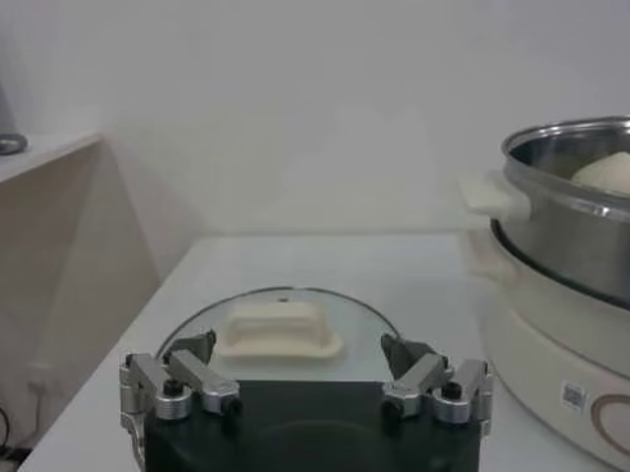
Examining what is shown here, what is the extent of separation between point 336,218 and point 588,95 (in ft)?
1.353

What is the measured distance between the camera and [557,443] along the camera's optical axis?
0.365 meters

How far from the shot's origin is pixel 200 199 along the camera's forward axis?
77.0cm

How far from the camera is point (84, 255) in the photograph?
85.4cm

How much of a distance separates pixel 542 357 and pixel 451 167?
409 mm

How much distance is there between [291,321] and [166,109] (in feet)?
1.567

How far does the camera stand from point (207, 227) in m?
0.792

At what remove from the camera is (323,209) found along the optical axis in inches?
29.63

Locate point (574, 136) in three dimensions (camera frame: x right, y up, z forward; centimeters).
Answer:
(25.6, 9.8, 43.5)

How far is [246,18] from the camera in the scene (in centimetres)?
63.8

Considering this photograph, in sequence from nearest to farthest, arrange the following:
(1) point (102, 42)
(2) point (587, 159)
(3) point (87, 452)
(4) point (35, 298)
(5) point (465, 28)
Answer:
(3) point (87, 452)
(2) point (587, 159)
(5) point (465, 28)
(1) point (102, 42)
(4) point (35, 298)

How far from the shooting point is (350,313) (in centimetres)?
53.8

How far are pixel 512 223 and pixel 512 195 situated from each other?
0.028 metres

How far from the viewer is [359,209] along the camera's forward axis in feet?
2.445

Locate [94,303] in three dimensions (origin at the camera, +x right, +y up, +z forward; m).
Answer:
(-0.494, -0.150, 0.906)

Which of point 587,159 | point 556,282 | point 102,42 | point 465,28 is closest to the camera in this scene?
point 556,282

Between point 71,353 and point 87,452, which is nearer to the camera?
point 87,452

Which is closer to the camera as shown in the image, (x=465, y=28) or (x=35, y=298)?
(x=465, y=28)

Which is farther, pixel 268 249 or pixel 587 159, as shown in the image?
pixel 268 249

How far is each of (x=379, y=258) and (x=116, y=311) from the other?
0.608 m

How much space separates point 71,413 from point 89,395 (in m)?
0.025

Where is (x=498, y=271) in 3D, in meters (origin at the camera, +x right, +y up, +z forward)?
(0.149, -0.029, 0.356)

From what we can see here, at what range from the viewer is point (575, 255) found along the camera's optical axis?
0.293 m
